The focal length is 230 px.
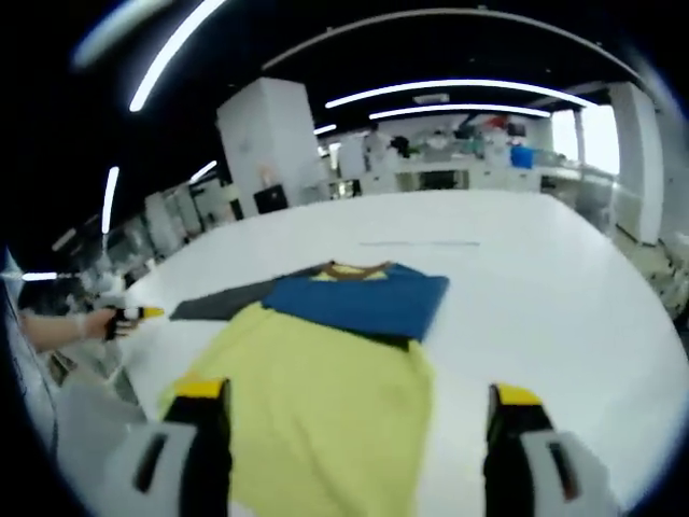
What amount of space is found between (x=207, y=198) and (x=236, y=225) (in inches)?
186.67

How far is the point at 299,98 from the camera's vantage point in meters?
2.50

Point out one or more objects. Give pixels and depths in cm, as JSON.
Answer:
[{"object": "template", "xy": [221, 305], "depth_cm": 44.3}, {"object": "thin pale strip", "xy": [420, 245], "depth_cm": 49.2}]

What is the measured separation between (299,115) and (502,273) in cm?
338.3

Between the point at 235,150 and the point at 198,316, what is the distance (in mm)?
3046

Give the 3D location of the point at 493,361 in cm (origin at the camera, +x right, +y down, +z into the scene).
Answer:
(15.4, 9.3, 20.4)

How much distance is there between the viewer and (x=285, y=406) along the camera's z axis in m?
0.21

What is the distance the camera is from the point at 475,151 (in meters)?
4.58

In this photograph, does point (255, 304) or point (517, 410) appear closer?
point (517, 410)

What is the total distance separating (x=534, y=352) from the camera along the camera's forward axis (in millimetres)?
190

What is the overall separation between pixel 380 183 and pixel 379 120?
4.66 m

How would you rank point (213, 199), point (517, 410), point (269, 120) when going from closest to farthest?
1. point (517, 410)
2. point (269, 120)
3. point (213, 199)

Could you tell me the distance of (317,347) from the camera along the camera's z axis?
11.05 inches

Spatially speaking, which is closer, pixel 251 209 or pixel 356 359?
pixel 356 359

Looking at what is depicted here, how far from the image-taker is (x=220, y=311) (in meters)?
0.42

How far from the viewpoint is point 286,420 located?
0.19 m

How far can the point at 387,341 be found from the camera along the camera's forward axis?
0.27 m

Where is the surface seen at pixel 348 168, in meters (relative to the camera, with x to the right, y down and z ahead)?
(-0.073, -1.226, 2.340)
